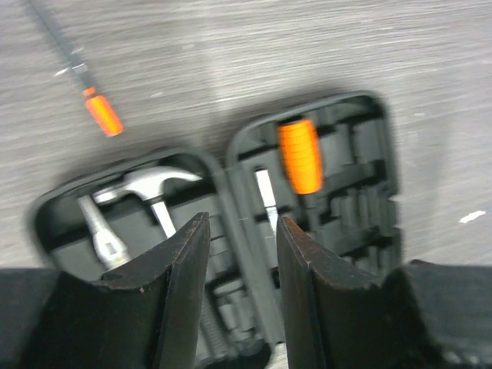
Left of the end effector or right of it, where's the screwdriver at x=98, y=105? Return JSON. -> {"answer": "left"}
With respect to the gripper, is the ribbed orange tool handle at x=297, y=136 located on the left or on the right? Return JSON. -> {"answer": "right"}
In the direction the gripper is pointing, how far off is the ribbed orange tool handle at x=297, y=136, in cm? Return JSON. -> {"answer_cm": 10.1}
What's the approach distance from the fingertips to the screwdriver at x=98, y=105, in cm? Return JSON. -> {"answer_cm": 10.1}
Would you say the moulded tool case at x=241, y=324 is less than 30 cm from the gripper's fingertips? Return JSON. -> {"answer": true}
